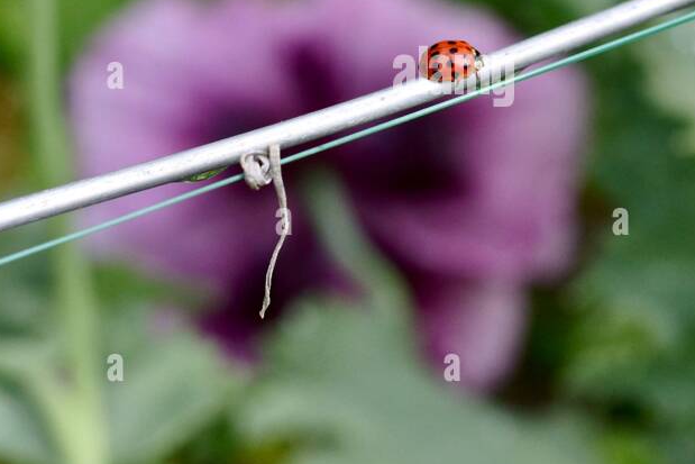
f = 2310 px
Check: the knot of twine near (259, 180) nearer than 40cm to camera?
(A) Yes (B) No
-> A
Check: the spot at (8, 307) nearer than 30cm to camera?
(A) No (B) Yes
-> A
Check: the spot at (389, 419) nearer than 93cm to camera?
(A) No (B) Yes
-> B
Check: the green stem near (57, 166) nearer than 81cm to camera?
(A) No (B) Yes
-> B
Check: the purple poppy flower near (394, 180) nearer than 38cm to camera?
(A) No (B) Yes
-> A
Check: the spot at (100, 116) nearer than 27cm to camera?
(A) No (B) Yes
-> A
